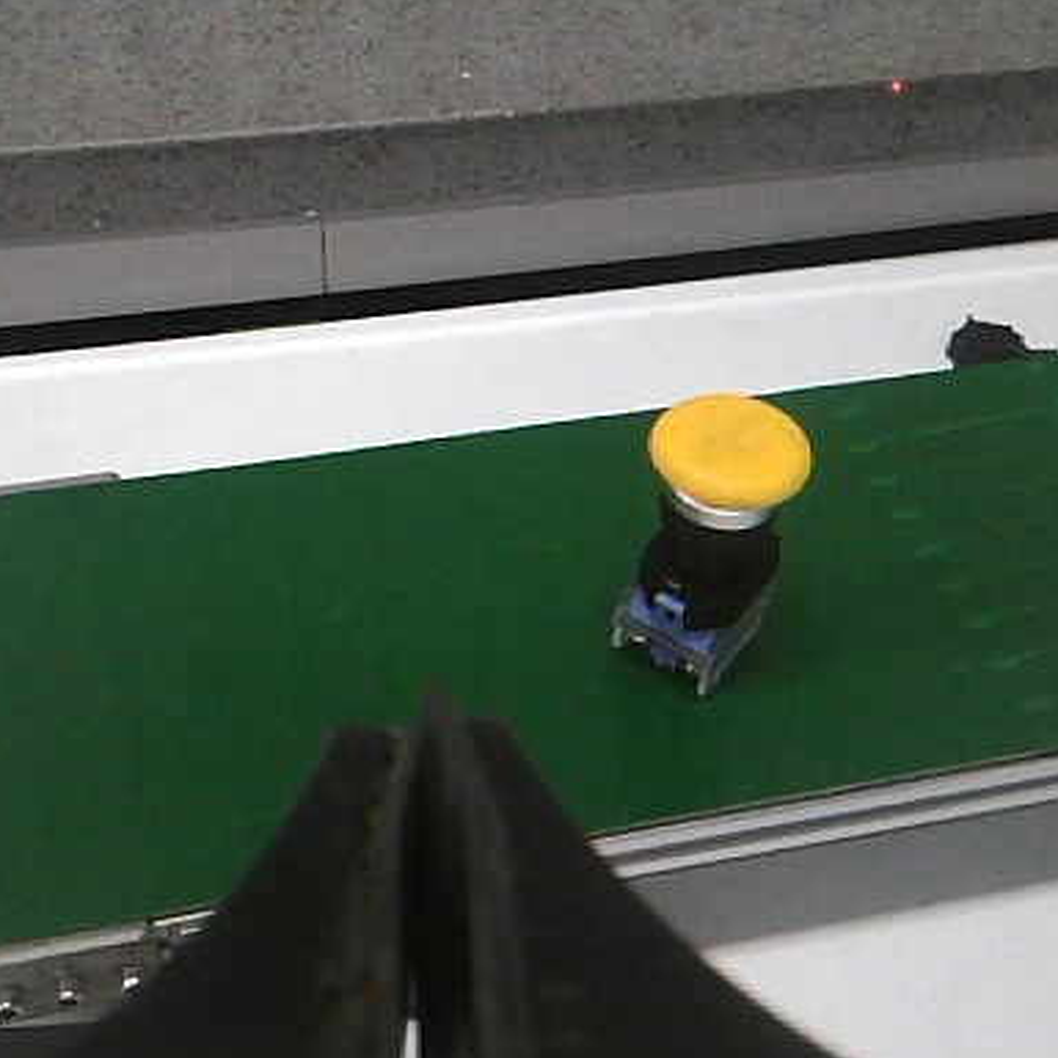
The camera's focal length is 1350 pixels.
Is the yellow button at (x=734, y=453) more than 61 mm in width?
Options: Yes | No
No
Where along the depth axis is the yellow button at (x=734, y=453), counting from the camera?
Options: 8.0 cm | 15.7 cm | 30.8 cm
30.8 cm
